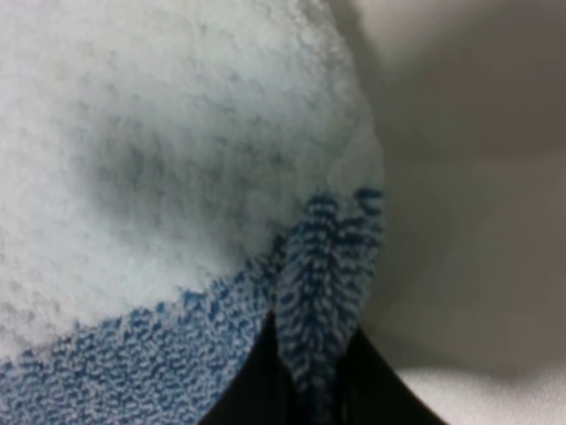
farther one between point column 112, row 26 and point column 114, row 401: Point column 114, row 401
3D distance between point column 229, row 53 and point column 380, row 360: 6.7 centimetres
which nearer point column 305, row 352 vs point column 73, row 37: Point column 305, row 352
